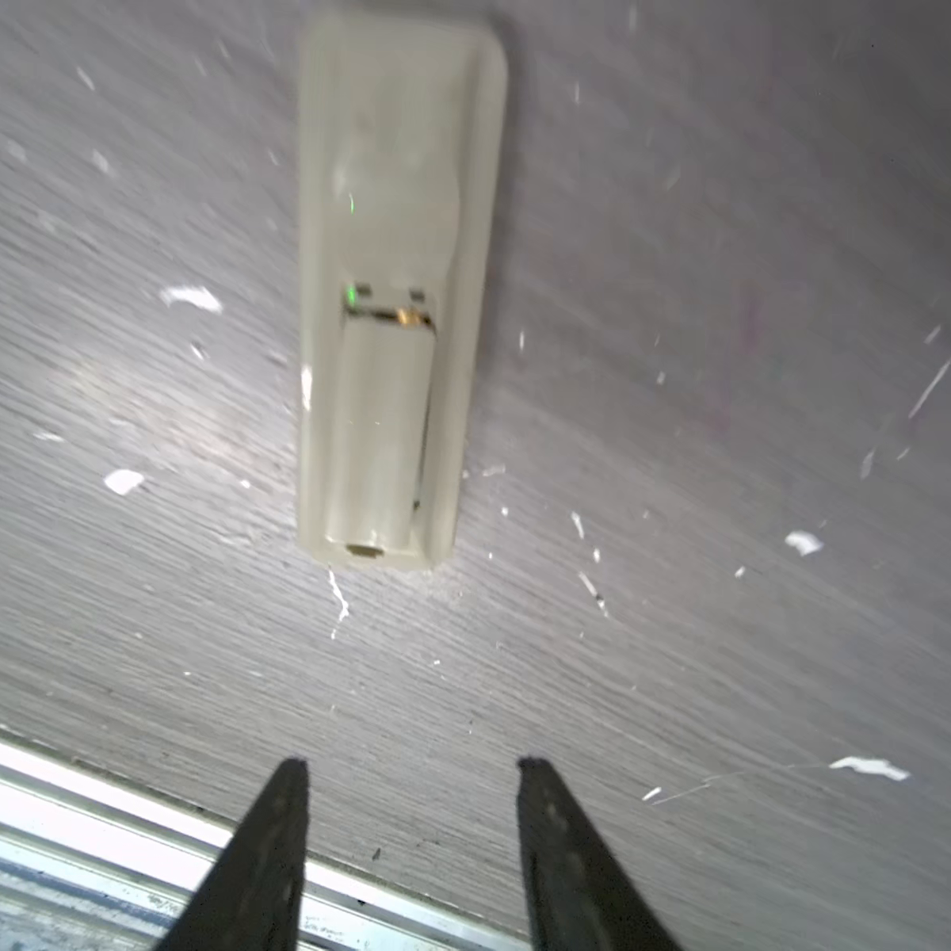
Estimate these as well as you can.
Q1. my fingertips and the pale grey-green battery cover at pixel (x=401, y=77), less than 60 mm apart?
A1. No.

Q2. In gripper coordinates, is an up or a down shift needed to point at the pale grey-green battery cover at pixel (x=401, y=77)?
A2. Up.

